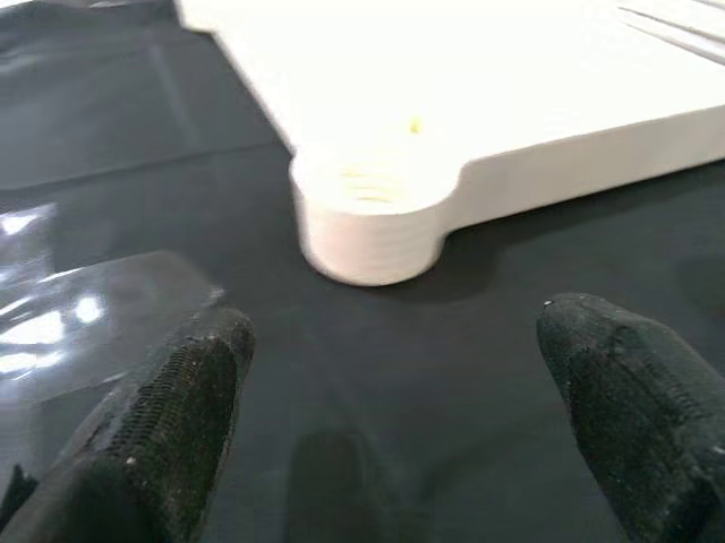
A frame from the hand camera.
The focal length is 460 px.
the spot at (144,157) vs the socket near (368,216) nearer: The socket near (368,216).
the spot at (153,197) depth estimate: 221 millimetres.
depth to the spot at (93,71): 315 millimetres.
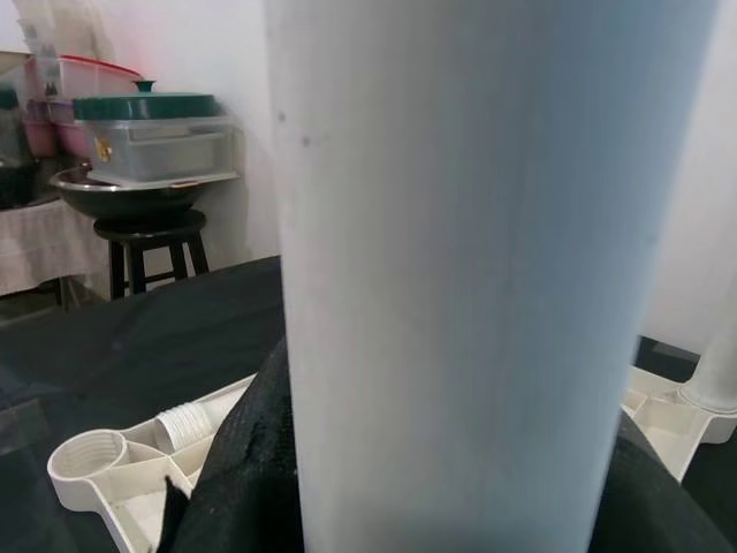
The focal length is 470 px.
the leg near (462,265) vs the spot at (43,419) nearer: The leg near (462,265).
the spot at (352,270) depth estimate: 56 millimetres.
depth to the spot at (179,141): 931 millimetres.
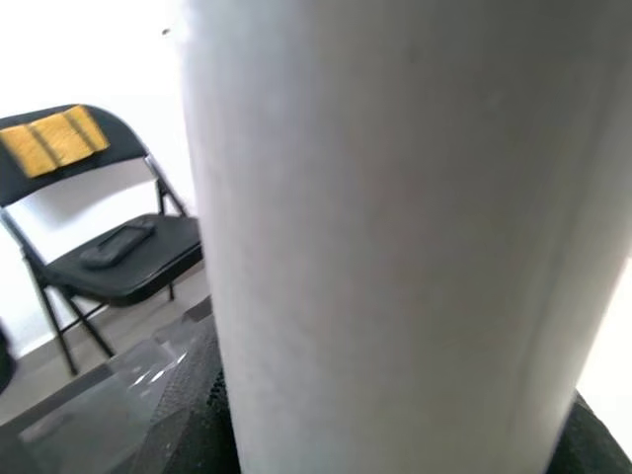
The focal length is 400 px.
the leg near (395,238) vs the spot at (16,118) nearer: The leg near (395,238).
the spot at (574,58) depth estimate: 39 millimetres.
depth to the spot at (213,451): 63 millimetres.
